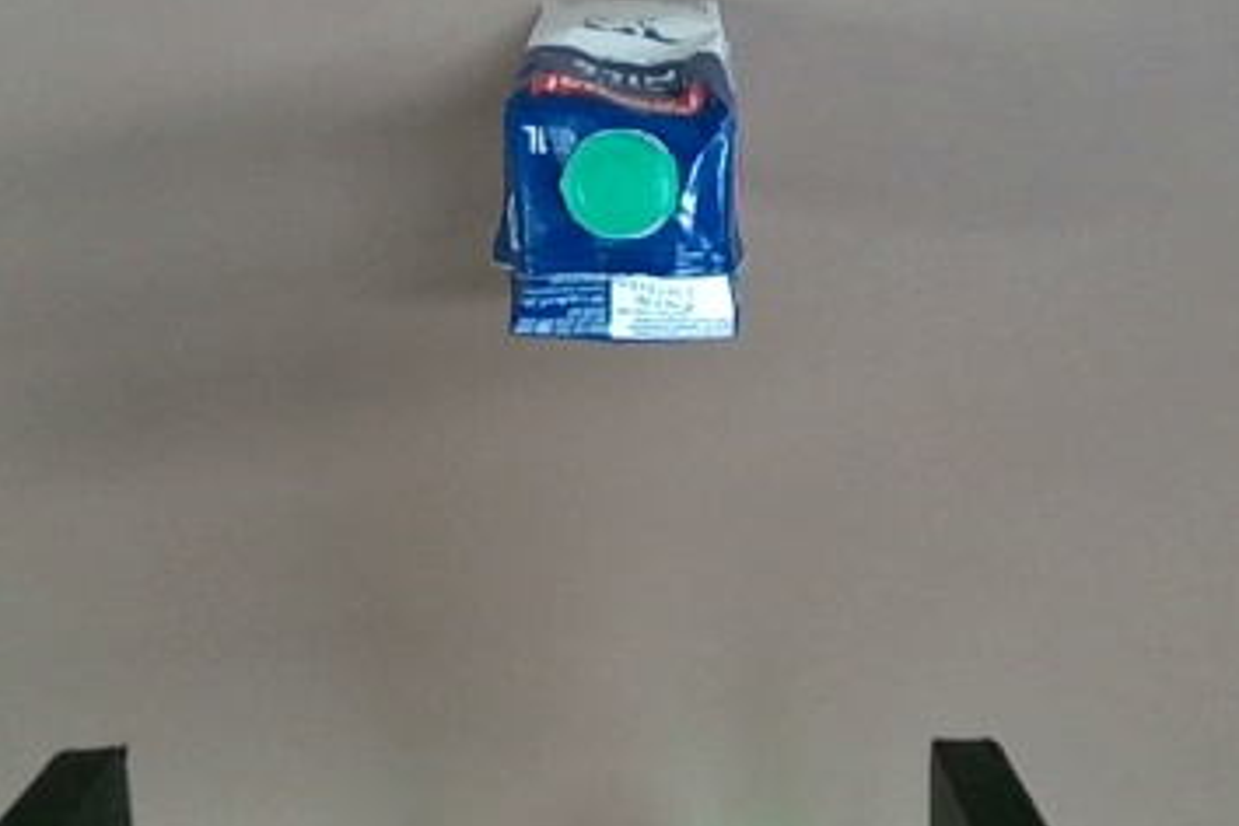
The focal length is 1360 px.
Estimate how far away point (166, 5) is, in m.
0.578
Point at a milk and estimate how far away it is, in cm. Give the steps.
Pixel: (621, 169)
Edges: (505, 171), (733, 171)
Apparent size = 733 - 505 = 228 px
Real size ≈ 6.8 cm
Distance = focal length × real size / apparent size = 1360 × 6.8 / 228 = 40.6 cm
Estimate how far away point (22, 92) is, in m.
0.589
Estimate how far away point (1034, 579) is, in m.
0.659
